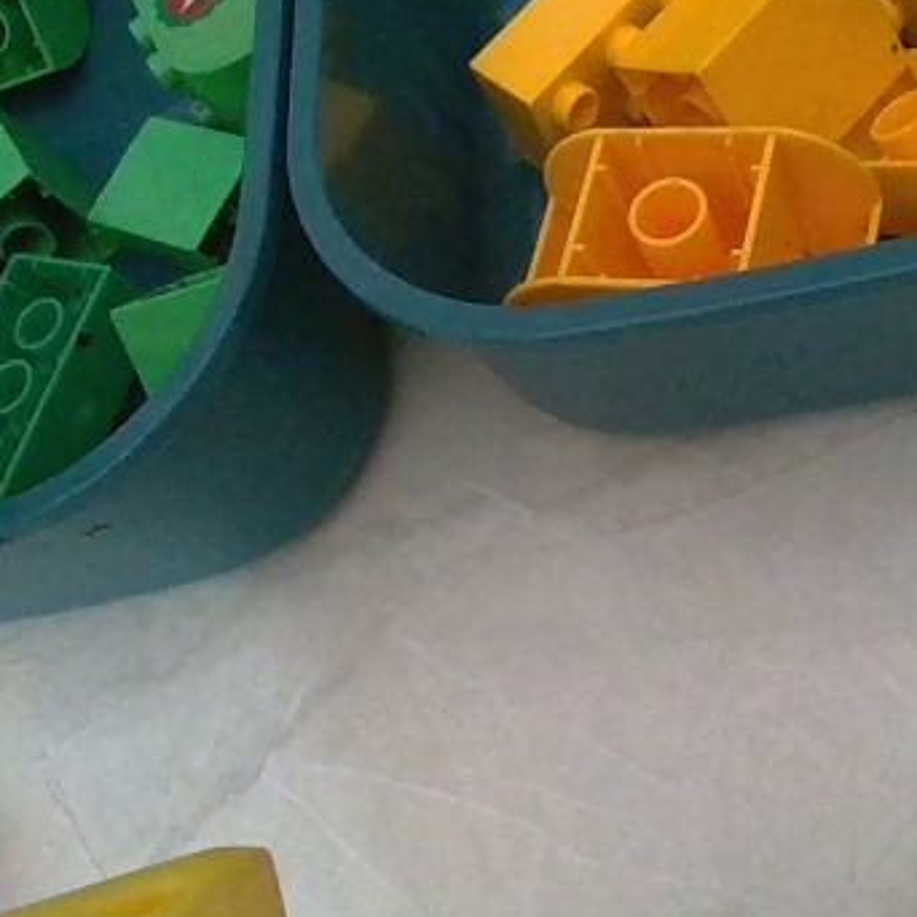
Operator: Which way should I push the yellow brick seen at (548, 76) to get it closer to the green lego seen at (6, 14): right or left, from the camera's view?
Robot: Left
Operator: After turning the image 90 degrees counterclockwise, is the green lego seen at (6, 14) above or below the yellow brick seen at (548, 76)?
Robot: Below
